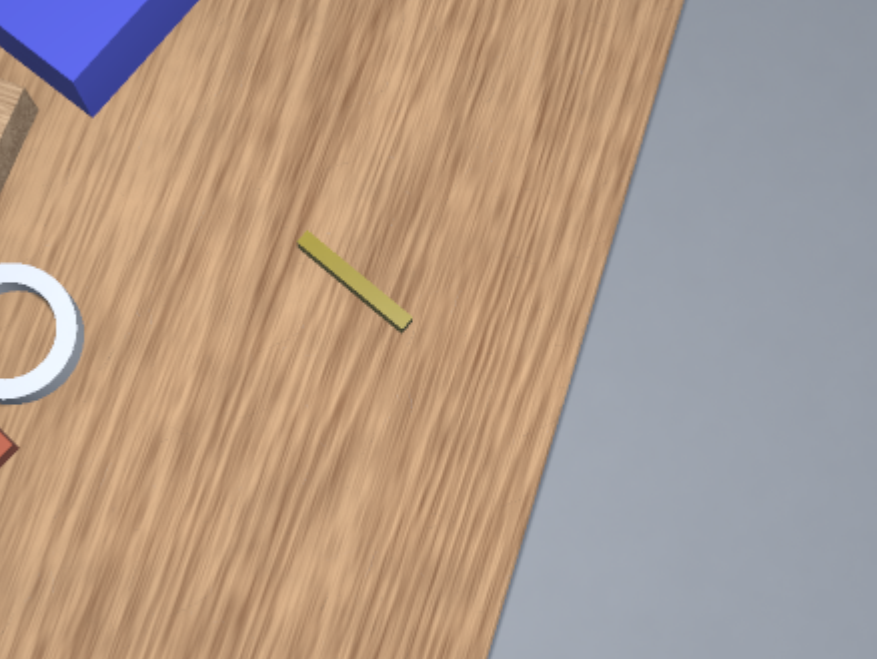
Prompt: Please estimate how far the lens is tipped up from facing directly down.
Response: Approximately 14 deg

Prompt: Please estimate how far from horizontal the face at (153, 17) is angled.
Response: Approximately 90 deg

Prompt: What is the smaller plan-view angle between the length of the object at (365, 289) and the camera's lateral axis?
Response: Approximately 40 deg

